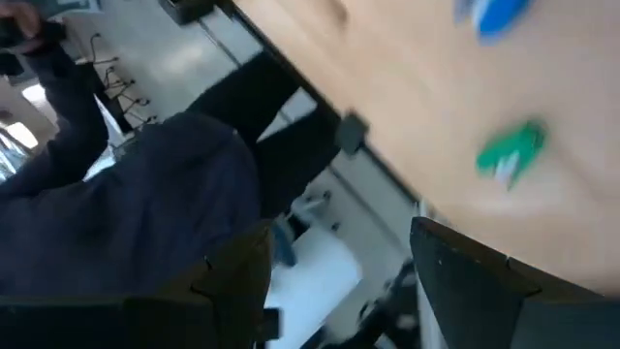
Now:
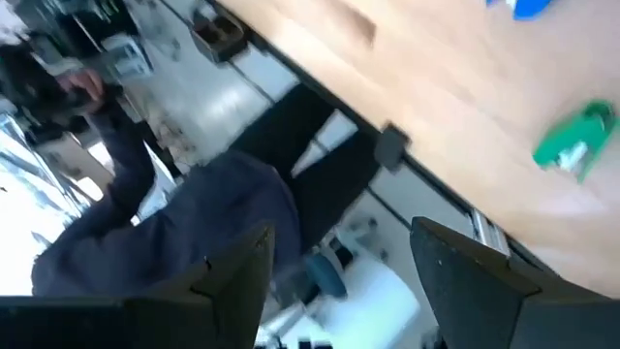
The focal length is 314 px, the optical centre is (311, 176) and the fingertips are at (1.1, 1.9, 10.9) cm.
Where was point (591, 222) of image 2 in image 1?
[515, 220]
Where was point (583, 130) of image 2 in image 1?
[518, 145]
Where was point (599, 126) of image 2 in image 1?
[530, 144]
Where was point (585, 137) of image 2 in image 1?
[520, 150]
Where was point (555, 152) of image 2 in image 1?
[494, 159]
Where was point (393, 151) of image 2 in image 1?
[353, 137]
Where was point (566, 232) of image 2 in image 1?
[495, 224]
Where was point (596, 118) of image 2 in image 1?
[529, 136]
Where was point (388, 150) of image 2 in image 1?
[349, 136]
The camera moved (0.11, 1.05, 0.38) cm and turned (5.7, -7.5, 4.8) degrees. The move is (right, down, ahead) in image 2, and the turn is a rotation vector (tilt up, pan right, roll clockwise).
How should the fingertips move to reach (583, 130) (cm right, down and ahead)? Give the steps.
In image 1: (518, 145)
Lens distortion: small
Without the rotation = (518, 145) rotated by (-5.7, 7.5, -4.8) degrees = (578, 154)
Shift in y = 154 - 130 = 24 px
Pixels from centre = 154 - 176 = -22 px
Depth = (focal length · move down - pixels from centre · move ahead) / shift = (314 · 1.05 - (-22) · 0.38) / 24 = (329.7 - (-8.36)) / 24 = 338.06 / 24 = 14.1 cm
Right of the camera ≈ 12.4 cm
Down from the camera ≈ -2.1 cm
Offset = (right, down, depth) - fingertips = (12.4, -2.1, 14.1) - (1.1, 1.9, 10.9) = (11.3, -4.0, 3.2) cm
Between the fingers? no
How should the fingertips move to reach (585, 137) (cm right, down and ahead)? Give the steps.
In image 1: (520, 150)
Lens distortion: small
Without the rotation = (520, 150) rotated by (-5.7, 7.5, -4.8) degrees = (582, 159)
Shift in y = 159 - 137 = 22 px
Pixels from centre = 159 - 176 = -17 px
Depth = (focal length · move down - pixels from centre · move ahead) / shift = (314 · 1.05 - (-17) · 0.38) / 22 = (329.7 - (-6.46)) / 22 = 336.16 / 22 = 15.3 cm
Right of the camera = (x - centre x) · depth / focal length = (585 - 311) · 15.3 / 314 = 13.4 cm
Down from the camera = (y - centre y) · depth / focal length = (137 - 176) · 15.3 / 314 = -1.9 cm
Offset = (right, down, depth) - fingertips = (13.4, -1.9, 15.3) - (1.1, 1.9, 10.9) = (12.3, -3.8, 4.4) cm
Between the fingers? no
